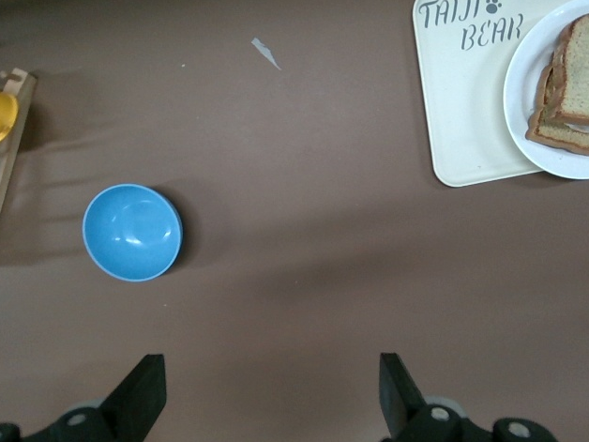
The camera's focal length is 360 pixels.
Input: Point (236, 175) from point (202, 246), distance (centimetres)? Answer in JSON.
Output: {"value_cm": 11.8}
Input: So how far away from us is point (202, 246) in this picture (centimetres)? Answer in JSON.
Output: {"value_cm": 53.9}
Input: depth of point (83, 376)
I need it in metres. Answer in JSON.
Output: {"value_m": 0.580}
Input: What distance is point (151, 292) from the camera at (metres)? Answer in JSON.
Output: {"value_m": 0.553}
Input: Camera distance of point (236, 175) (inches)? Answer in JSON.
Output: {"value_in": 20.5}
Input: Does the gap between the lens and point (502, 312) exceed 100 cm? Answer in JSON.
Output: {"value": false}
